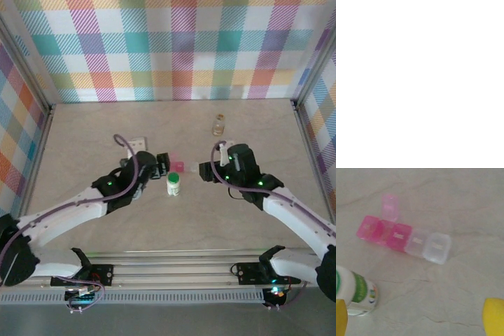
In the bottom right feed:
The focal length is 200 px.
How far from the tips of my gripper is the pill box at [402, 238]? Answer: approx. 19.2 cm
